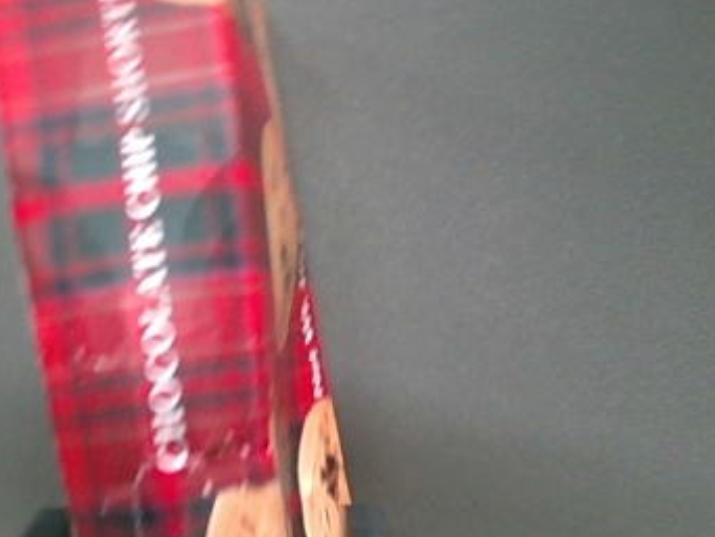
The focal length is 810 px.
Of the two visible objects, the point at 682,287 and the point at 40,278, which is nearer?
the point at 40,278

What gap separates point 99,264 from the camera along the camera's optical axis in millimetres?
121

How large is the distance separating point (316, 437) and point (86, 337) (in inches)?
2.17

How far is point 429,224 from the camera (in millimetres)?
213

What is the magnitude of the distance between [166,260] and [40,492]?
118 millimetres

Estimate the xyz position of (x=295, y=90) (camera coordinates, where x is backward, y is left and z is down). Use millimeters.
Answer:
(-213, 17, -47)

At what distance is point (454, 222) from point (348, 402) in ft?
0.176

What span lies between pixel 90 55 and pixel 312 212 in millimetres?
97

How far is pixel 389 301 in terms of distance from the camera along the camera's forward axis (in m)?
0.213

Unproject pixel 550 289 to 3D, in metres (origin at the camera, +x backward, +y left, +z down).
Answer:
(-0.213, -0.048, 0.005)

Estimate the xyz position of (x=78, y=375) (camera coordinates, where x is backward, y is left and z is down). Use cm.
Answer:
(-11.7, 4.2, 1.6)

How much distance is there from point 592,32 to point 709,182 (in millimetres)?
48

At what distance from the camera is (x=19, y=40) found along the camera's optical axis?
120mm

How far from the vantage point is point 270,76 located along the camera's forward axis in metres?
0.200

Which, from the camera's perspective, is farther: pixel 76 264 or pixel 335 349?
pixel 335 349

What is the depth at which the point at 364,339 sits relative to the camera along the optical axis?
0.211 metres

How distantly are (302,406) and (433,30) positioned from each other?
11.5 centimetres

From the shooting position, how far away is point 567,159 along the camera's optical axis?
0.215m

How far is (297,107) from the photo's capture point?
0.213 meters

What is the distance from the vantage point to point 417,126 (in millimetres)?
214

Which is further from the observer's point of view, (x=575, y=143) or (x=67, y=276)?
(x=575, y=143)
